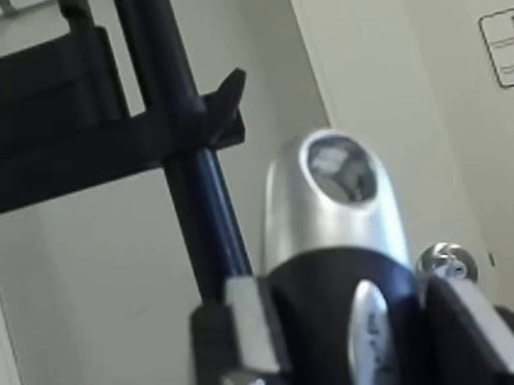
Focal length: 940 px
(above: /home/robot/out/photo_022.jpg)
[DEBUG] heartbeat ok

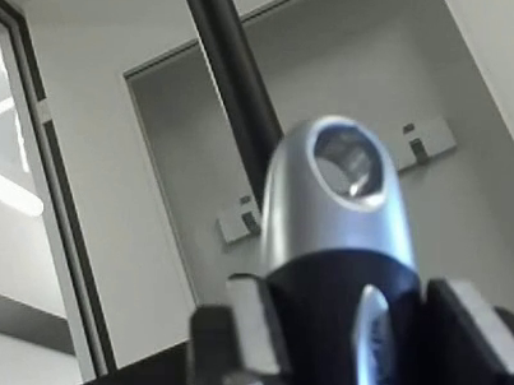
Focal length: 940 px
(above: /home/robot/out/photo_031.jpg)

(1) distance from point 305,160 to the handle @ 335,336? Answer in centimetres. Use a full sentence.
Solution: Point 305,160 and the handle @ 335,336 sit about 3.6 cm from each other.
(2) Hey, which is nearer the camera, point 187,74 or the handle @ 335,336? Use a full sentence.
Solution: In the comparison between point 187,74 and the handle @ 335,336, the closer to the camera is the handle @ 335,336.
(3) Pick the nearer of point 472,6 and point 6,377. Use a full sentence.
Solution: Of point 472,6 and point 6,377, the lower depth value goes to point 472,6.
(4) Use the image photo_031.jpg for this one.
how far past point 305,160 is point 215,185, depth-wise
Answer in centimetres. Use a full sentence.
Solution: The depth offset of point 215,185 relative to point 305,160 is 146.7 cm.
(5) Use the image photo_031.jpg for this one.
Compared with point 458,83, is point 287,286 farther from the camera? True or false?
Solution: False.
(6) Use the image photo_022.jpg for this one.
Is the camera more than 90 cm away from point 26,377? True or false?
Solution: True.
